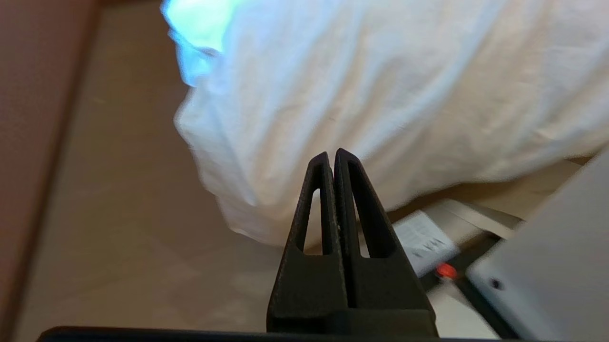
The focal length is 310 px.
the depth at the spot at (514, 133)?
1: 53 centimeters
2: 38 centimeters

1

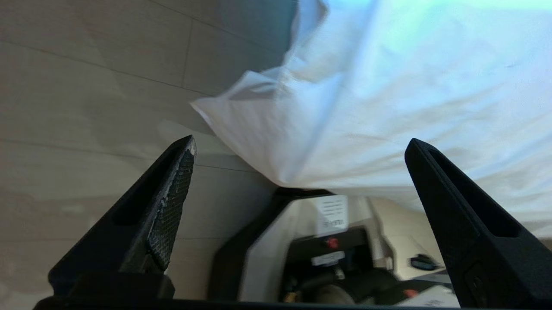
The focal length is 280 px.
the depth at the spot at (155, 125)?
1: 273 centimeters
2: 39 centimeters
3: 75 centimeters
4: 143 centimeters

3

